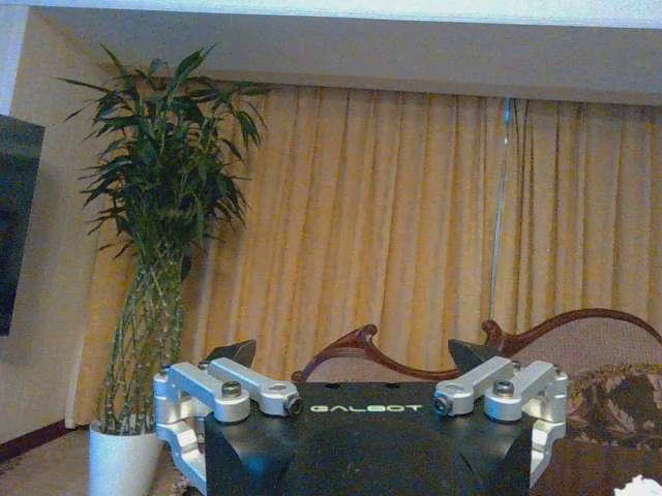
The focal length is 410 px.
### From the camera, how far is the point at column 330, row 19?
Roughly 186.9 centimeters.

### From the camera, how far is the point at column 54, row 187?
Roughly 225.8 centimeters.

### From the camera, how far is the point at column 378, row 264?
Roughly 247.3 centimeters.

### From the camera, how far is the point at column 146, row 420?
Roughly 190.2 centimeters.

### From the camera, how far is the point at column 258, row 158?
Roughly 261.3 centimeters.

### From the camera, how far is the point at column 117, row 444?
Roughly 169.9 centimeters.

